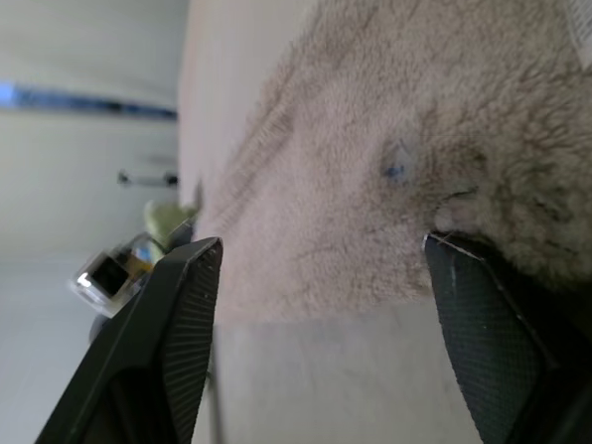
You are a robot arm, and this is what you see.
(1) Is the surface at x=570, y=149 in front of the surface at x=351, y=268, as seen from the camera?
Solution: Yep.
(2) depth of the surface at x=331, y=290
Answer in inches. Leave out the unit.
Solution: 6
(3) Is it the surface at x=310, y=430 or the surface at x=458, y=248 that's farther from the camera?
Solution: surface at x=310, y=430
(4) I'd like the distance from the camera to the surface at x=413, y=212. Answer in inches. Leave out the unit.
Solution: 4
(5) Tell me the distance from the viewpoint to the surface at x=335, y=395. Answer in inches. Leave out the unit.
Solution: 6
